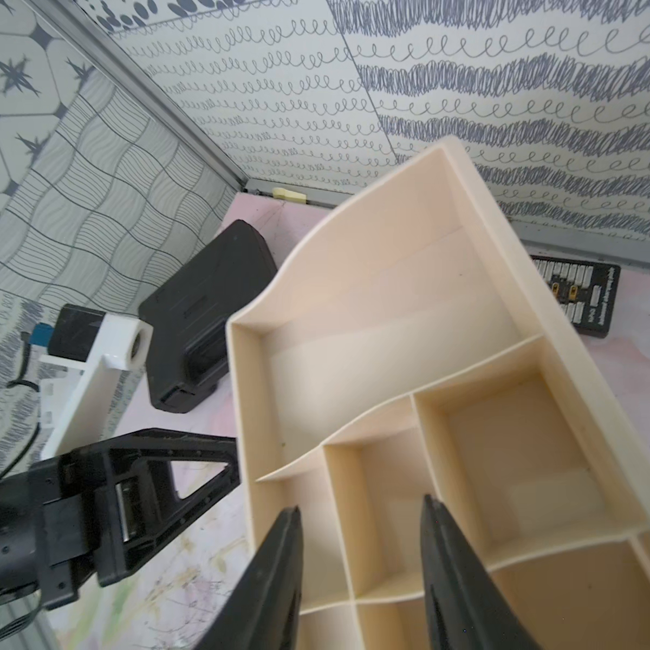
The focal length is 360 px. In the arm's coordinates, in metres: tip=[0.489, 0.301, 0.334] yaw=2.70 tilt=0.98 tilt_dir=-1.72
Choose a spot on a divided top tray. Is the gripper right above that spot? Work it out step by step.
Divided top tray: pixel (411, 287)
Spot straight below the gripper: (487, 513)
Error right in the picture ≈ 0.001 m
Error up in the picture ≈ 0.104 m
Picture right, in the arm's axes = (cos(yaw), sin(yaw)) = (cos(2.70), sin(2.70)) = (-0.904, 0.427)
Picture up, in the arm's axes = (-sin(yaw), cos(yaw)) = (-0.427, -0.904)
Move = error right × picture right + error up × picture up = 0.001 × (-0.904, 0.427) + 0.104 × (-0.427, -0.904) = (-0.045, -0.094) m
Target = tip + move = (0.489, 0.301) + (-0.045, -0.094) = (0.444, 0.207) m
Length of the move = √((-0.045)² + (-0.094)²) = 0.104 m
Lined up (within 0.02 m)? 0.104 ≥ 0.02, so no
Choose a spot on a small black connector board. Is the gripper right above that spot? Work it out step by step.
Small black connector board: pixel (584, 283)
Spot straight below the gripper: (487, 513)
Error right in the picture ≈ 0.124 m
Error up in the picture ≈ 0.192 m
Picture right, in the arm's axes = (cos(yaw), sin(yaw)) = (cos(2.70), sin(2.70)) = (-0.904, 0.427)
Picture up, in the arm's axes = (-sin(yaw), cos(yaw)) = (-0.427, -0.904)
Move = error right × picture right + error up × picture up = 0.124 × (-0.904, 0.427) + 0.192 × (-0.427, -0.904) = (-0.194, -0.121) m
Target = tip + move = (0.489, 0.301) + (-0.194, -0.121) = (0.295, 0.180) m
Length of the move = √((-0.194)² + (-0.121)²) = 0.229 m
Lined up (within 0.02 m)? 0.229 ≥ 0.02, so no
